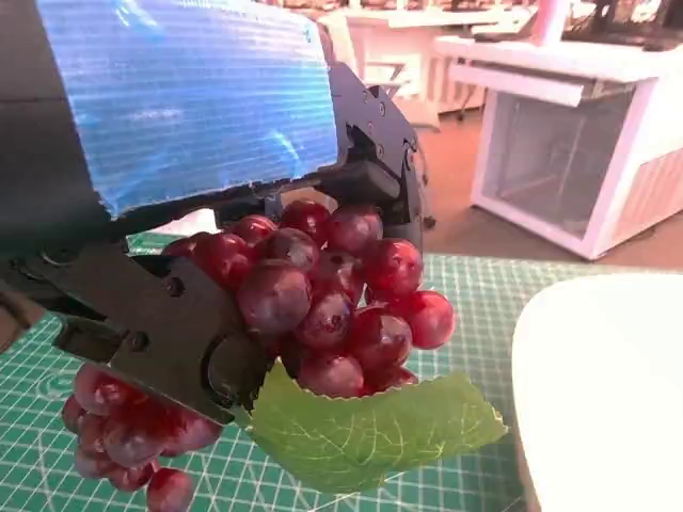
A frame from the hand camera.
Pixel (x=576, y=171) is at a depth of 1.8 m.
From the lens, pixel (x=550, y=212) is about 2.0 m away.
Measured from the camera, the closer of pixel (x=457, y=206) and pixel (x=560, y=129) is pixel (x=560, y=129).
